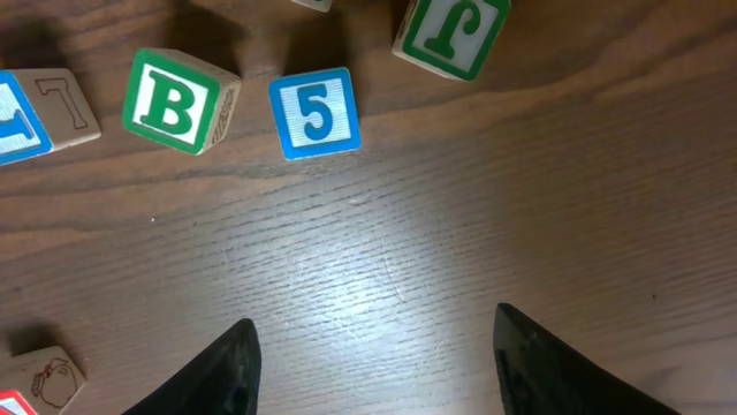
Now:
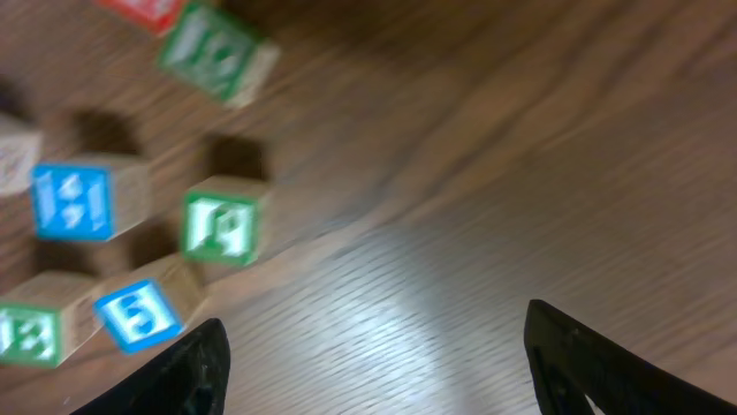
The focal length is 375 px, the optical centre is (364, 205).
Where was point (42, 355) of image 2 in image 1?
[184, 135]
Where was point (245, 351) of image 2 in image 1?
[378, 206]
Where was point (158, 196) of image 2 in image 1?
out of view
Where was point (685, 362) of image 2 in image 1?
out of view
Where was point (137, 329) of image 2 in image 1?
[309, 130]
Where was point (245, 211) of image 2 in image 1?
[497, 11]
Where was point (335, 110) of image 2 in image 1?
out of view
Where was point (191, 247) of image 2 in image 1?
[418, 41]
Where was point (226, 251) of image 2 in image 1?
[453, 57]
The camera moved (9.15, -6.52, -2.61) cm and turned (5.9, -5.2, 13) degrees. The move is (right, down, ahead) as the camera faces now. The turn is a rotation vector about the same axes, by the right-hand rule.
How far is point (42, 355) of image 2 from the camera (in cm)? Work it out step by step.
In image 1: (184, 135)
Lens distortion: small
Without the rotation = (184, 135) rotated by (-5.9, 5.2, -13) degrees = (219, 212)
Shift in x = 219 - 42 = 177 px
Pixels from centre = 219 - 364 = -145 px
Depth = (focal length * move right - pixels from centre * move ahead) / shift = (375 * 9.15 - (-145) * (-2.61)) / 177 = (3431.25 - 378.45) / 177 = 3052.8 / 177 = 17.2 cm
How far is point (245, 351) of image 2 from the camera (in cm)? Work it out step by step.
In image 1: (378, 206)
Lens distortion: small
Without the rotation = (378, 206) rotated by (-5.9, 5.2, -13) degrees = (416, 237)
Shift in x = 416 - 245 = 171 px
Pixels from centre = 416 - 364 = 52 px
Depth = (focal length * move right - pixels from centre * move ahead) / shift = (375 * 9.15 - 52 * (-2.61)) / 171 = (3431.25 - (-135.72)) / 171 = 3566.97 / 171 = 20.9 cm
